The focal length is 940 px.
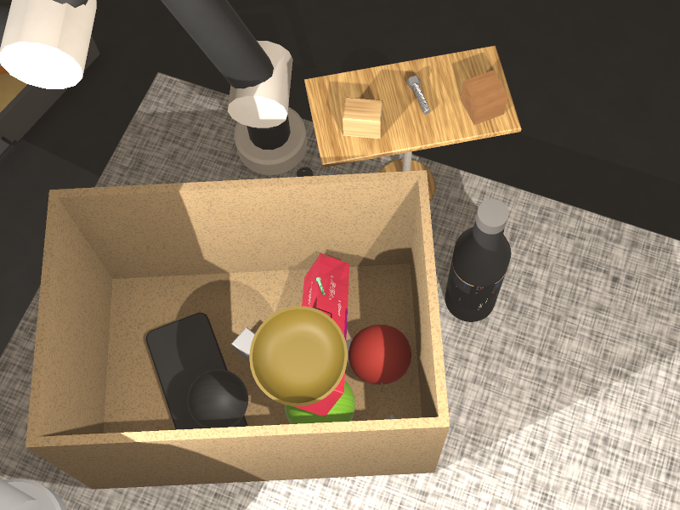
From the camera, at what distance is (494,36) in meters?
2.037

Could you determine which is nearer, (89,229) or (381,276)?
(89,229)

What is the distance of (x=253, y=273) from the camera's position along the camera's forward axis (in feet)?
3.726

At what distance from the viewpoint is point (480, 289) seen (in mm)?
1009

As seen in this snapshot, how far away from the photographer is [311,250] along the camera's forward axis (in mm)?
1085

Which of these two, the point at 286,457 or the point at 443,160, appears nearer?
the point at 286,457

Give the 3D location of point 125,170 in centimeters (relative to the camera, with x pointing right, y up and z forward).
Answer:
(-27.5, 10.8, 120.2)

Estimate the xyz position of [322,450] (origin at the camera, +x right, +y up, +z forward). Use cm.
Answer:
(-1.7, -18.8, 90.3)

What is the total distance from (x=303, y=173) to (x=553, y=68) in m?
1.000

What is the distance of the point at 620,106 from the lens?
1.957m

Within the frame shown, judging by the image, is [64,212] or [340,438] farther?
[64,212]

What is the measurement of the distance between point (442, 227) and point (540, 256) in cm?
12.3

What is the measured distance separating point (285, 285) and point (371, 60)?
3.321 feet

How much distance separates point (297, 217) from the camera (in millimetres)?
1004

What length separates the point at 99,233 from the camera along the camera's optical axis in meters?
1.020

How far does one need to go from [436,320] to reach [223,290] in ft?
1.122

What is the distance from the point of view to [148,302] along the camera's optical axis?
44.28 inches
